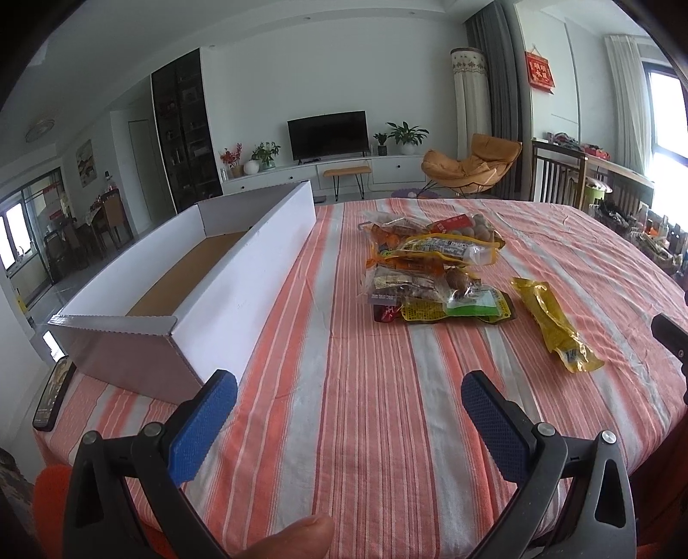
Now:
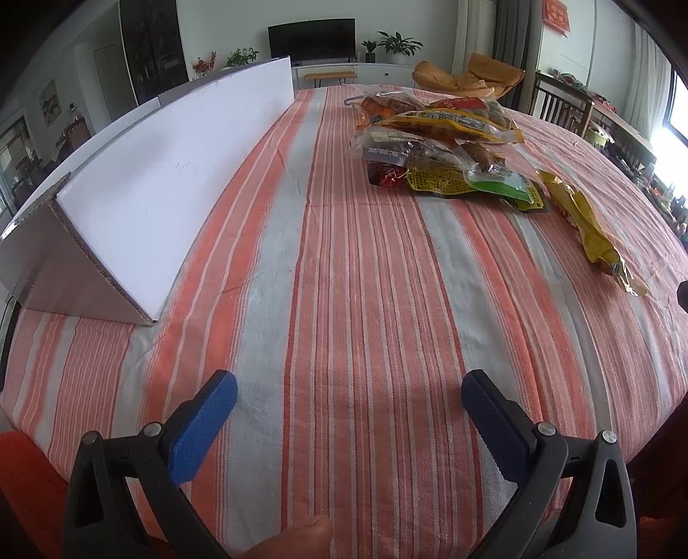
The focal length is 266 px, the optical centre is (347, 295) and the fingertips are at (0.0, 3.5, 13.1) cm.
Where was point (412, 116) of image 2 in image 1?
[409, 249]
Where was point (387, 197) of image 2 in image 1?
[387, 328]
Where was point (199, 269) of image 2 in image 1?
[257, 380]
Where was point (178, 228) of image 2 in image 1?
[240, 350]
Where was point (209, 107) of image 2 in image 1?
[256, 255]
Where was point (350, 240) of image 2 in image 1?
[359, 365]
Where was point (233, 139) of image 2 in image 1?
[272, 275]
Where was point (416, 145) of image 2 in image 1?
[406, 287]
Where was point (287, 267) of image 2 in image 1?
[318, 383]
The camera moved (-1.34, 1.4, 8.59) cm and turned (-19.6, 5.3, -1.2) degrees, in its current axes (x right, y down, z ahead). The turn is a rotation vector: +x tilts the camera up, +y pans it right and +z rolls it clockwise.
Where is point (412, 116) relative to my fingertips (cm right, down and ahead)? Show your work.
In image 1: (409, 249)
Lens distortion: too large to triangulate
Depth by eye ~ 22.7 cm
Right of the camera ~ 6.8 cm
Down from the camera ~ -18.9 cm
From the fingertips = (right, down, depth) - fingertips = (6.8, -18.9, 22.7) - (0.0, 3.5, 13.1) = (6.8, -22.4, 9.6) cm
Between the fingers? no
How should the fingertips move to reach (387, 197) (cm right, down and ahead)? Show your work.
In image 1: (387, 328)
Lens distortion: too large to triangulate
Depth by eye ~ 18.9 cm
Right of the camera ~ 3.0 cm
Down from the camera ~ -7.4 cm
From the fingertips = (right, down, depth) - fingertips = (3.0, -7.4, 18.9) - (0.0, 3.5, 13.1) = (3.0, -10.9, 5.8) cm
Between the fingers? no
